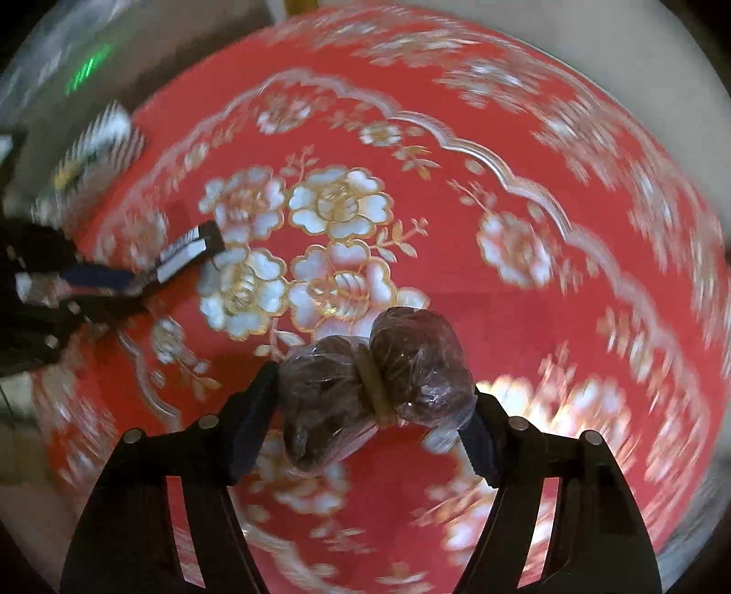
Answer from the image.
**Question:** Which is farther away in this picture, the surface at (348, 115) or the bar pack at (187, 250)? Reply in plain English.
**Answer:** The surface at (348, 115) is more distant.

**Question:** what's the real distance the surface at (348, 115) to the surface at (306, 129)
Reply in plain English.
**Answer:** Best guess: 0.034m.

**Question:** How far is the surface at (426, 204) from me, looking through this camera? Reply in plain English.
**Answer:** Roughly 0.151m from the viewpoint.

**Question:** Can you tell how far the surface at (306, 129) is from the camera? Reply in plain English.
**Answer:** 0.180m from the camera.

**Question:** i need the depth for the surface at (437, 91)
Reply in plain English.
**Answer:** Maybe 0.183m.

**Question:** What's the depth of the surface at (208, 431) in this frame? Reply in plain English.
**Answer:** 0.068m from the camera.

